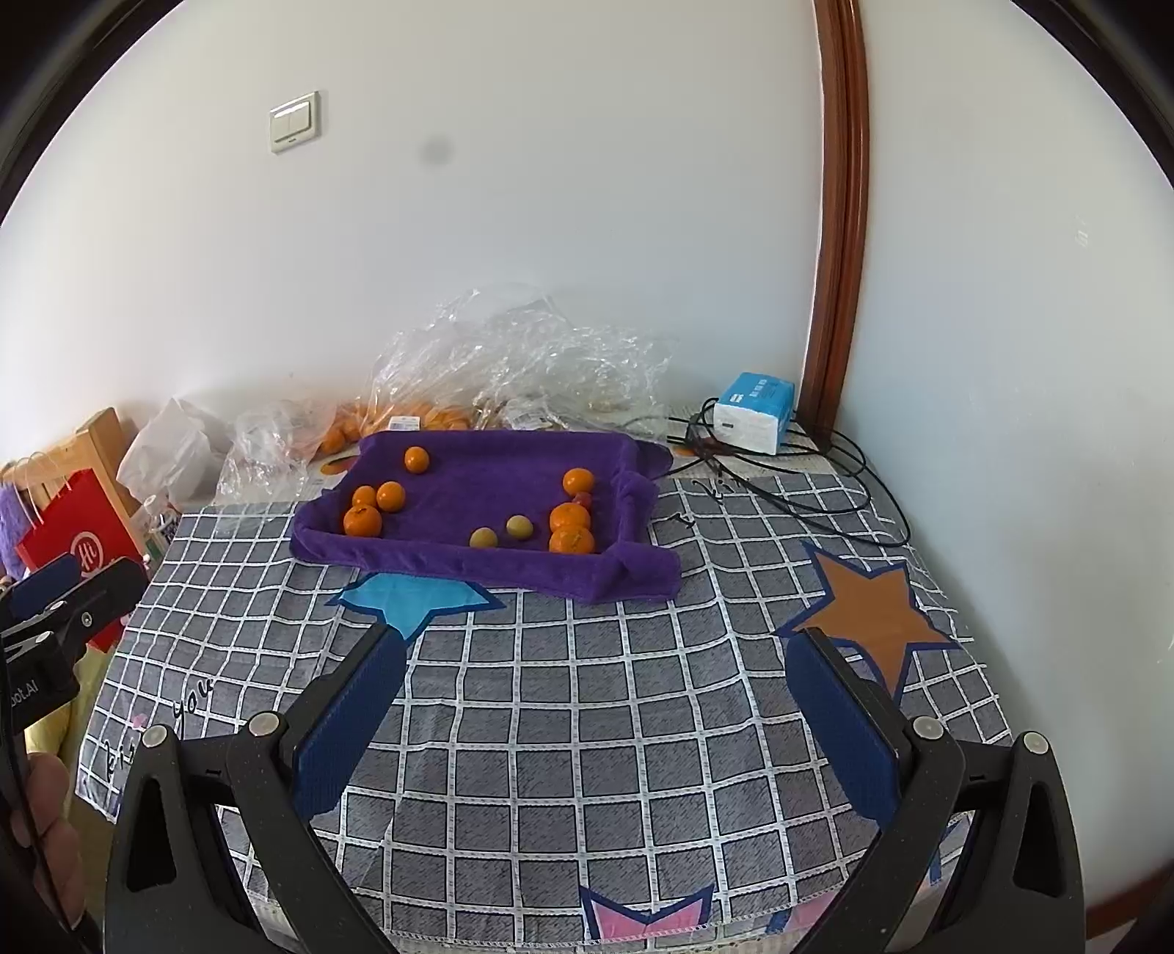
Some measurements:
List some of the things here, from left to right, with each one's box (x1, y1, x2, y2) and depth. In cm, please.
clear plastic bag: [214, 400, 337, 506], 50.9 cm
purple towel: [291, 431, 680, 602], 48.5 cm
orange tangerine: [318, 426, 347, 454], 58.0 cm
orange tangerine: [343, 505, 382, 537], 41.8 cm
clear plastic bag: [361, 285, 668, 437], 60.5 cm
orange tangerine: [376, 481, 406, 513], 46.3 cm
orange tangerine: [404, 446, 430, 475], 51.9 cm
orange tangerine: [548, 525, 595, 554], 39.2 cm
orange tangerine: [549, 502, 591, 531], 42.6 cm
orange tangerine: [562, 467, 594, 497], 47.8 cm
black cable: [667, 398, 911, 550], 59.1 cm

